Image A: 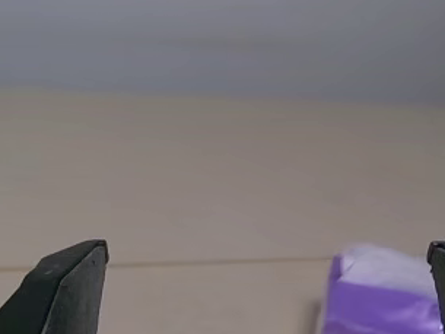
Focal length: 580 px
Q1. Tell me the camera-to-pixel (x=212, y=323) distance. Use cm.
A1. 44.7

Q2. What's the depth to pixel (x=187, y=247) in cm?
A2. 55.6

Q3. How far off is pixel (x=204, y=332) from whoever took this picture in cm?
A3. 43.5

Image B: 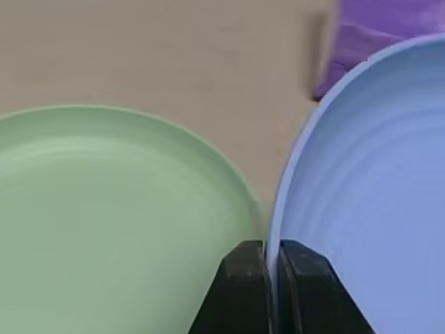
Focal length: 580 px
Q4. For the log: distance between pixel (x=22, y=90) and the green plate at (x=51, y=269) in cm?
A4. 14.5

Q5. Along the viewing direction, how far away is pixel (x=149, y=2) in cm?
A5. 46.2

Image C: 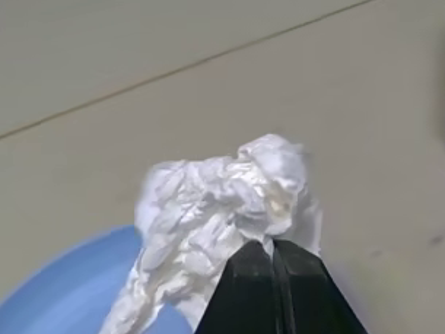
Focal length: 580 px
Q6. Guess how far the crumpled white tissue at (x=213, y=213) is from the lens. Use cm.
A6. 12.7

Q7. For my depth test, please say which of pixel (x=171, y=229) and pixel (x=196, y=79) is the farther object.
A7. pixel (x=196, y=79)

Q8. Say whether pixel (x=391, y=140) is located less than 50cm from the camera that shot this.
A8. yes

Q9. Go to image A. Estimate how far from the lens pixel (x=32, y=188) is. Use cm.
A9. 64.5

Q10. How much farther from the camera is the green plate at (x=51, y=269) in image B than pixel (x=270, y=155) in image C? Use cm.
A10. 15.1

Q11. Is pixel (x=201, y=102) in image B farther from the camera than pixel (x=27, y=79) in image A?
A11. no

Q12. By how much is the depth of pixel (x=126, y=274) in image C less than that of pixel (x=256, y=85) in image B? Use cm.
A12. 12.4

